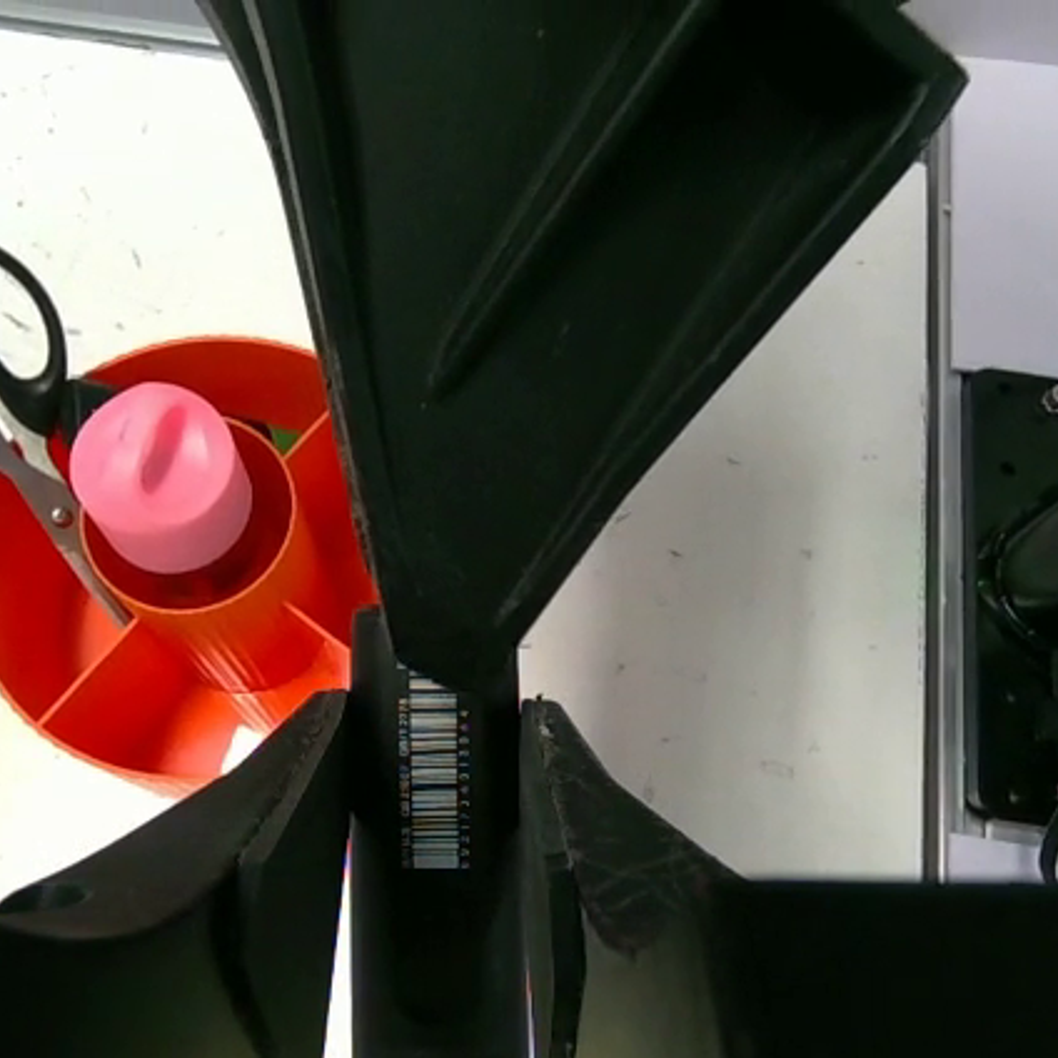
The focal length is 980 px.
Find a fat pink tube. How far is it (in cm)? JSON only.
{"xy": [160, 475], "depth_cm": 24.2}
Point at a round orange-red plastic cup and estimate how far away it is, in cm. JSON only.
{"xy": [93, 712], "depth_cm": 29.9}
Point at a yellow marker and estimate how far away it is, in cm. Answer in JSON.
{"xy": [435, 999], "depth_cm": 14.2}
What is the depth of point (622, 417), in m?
0.107
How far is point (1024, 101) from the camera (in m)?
0.489
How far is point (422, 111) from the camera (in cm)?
9.4
